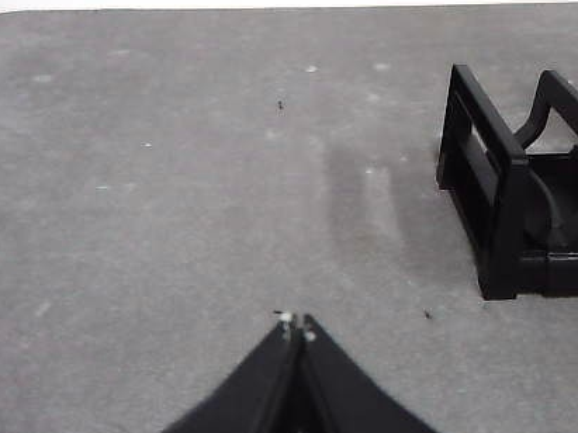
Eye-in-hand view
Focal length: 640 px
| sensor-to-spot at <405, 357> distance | 0.280 meters |
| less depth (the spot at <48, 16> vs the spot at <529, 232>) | The spot at <529, 232> |
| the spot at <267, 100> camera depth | 0.516 meters |
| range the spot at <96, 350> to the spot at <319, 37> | 0.451 meters |
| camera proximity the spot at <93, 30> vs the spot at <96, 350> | The spot at <96, 350> |
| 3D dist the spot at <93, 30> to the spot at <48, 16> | 0.082 meters |
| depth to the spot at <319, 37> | 0.647 meters |
